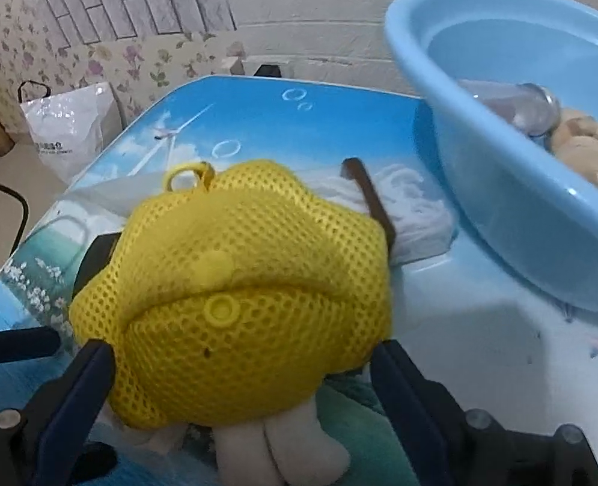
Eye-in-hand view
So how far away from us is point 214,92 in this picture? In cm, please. 32.0 centimetres.
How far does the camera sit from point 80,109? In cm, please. 93.3 centimetres.
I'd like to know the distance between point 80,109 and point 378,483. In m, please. 1.181 metres.
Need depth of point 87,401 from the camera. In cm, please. 7.9 centimetres.
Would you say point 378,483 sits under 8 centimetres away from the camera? No.
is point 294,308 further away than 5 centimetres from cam Yes.
